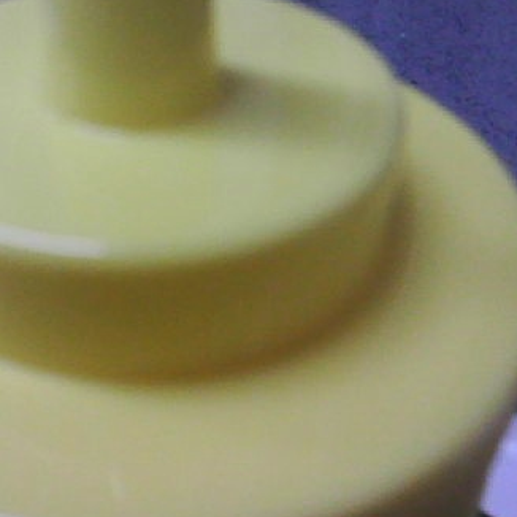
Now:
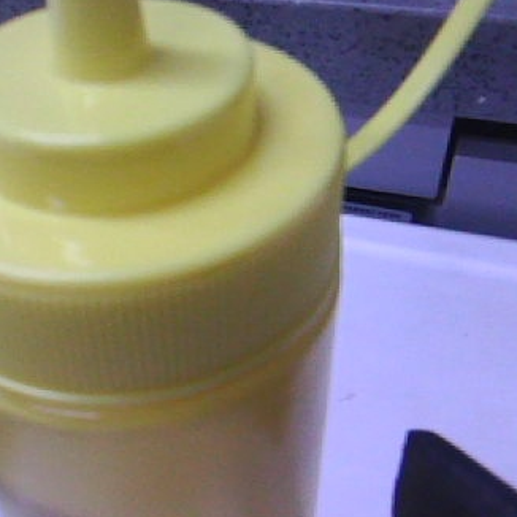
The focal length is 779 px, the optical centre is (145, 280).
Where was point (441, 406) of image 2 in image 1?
out of view
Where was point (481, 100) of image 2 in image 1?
hidden
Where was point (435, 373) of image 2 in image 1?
out of view
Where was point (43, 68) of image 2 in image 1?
moved
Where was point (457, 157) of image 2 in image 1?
hidden
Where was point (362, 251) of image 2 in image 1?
hidden
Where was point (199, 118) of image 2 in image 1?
moved
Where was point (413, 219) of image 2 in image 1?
hidden
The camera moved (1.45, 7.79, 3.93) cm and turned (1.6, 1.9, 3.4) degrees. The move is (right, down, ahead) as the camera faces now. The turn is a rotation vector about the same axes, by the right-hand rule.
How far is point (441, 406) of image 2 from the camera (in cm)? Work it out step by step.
Match in image 1: out of view, so can't triangulate
Estimated depth: about 26.7 cm
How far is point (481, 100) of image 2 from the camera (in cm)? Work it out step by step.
Match in image 1: hidden, so can't triangulate
Estimated depth: about 28.3 cm
